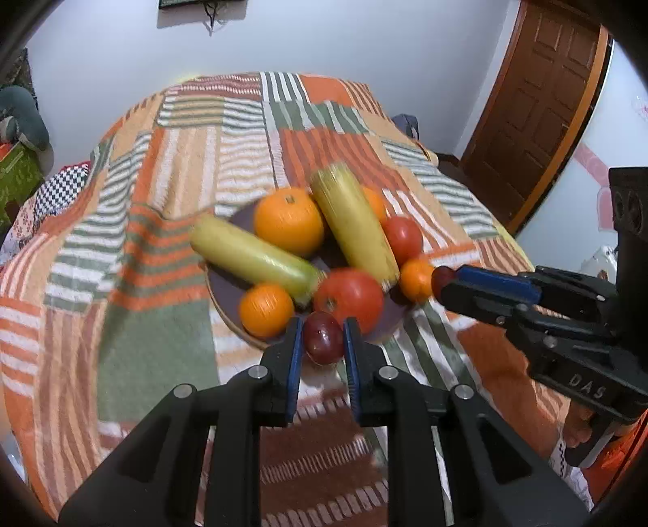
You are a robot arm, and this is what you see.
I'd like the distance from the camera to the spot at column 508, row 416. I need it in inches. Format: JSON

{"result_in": 5.2}

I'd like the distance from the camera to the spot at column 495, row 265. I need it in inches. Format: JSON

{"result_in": 10.8}

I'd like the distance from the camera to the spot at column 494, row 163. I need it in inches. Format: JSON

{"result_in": 62.2}

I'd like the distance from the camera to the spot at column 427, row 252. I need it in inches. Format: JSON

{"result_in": 10.0}

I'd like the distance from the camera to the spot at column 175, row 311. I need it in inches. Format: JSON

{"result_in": 7.1}

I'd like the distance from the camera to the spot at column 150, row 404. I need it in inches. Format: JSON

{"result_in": 4.8}

